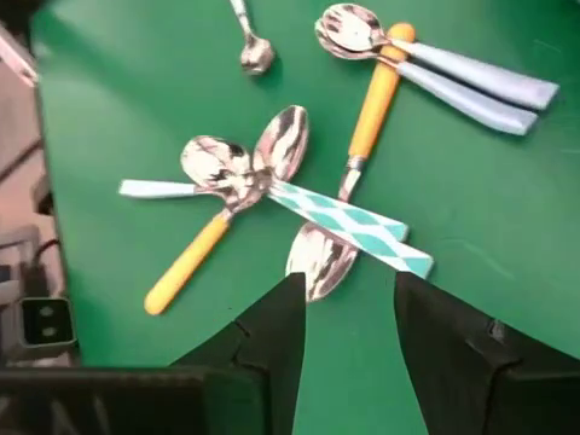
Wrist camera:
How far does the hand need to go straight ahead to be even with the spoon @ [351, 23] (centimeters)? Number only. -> 19.0
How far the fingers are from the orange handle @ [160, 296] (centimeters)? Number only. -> 22.7
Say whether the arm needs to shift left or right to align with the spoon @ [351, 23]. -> right
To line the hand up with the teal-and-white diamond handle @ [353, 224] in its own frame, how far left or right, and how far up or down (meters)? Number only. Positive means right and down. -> 0.013, 0.027
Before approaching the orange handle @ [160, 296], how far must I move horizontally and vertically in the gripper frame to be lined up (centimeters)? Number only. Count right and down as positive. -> -12.6, 10.0
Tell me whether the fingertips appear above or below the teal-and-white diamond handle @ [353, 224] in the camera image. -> below
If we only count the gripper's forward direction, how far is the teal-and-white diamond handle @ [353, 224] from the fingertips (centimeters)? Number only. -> 12.1
